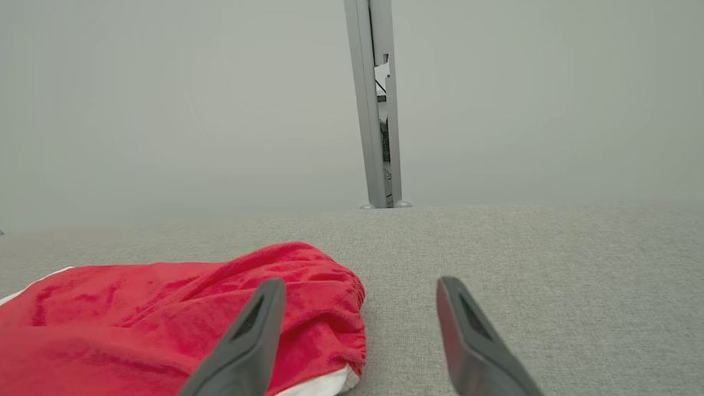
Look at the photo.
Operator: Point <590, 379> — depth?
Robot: 20.1 cm.
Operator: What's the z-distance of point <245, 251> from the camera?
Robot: 37.7 cm.
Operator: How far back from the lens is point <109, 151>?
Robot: 81.1 cm.
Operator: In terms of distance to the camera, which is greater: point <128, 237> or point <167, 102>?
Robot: Point <167, 102>.
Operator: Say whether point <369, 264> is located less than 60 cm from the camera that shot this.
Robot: Yes.
